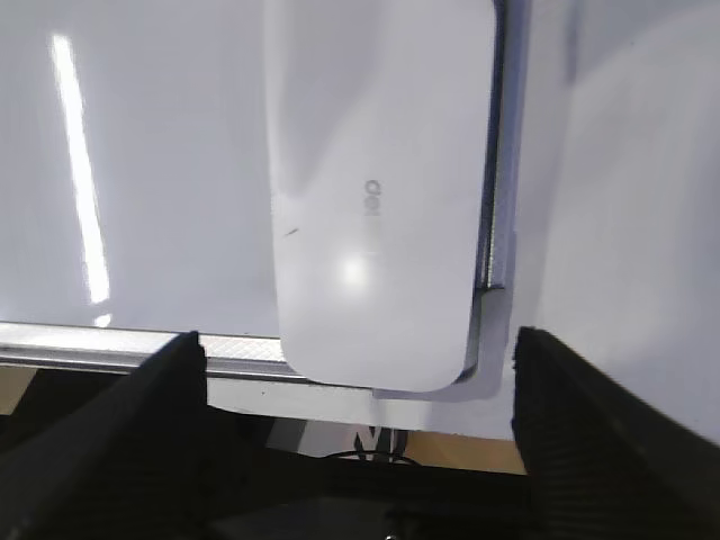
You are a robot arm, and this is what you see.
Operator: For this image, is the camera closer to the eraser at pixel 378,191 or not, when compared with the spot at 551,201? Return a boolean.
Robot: True
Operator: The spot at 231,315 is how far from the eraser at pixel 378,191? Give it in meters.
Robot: 0.094 meters.
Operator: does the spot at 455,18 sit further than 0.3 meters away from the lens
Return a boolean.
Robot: False
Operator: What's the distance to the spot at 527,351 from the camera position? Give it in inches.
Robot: 4.3 inches.
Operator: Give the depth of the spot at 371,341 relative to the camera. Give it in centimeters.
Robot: 17.8 centimeters.
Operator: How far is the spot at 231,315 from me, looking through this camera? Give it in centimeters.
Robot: 21.8 centimeters.
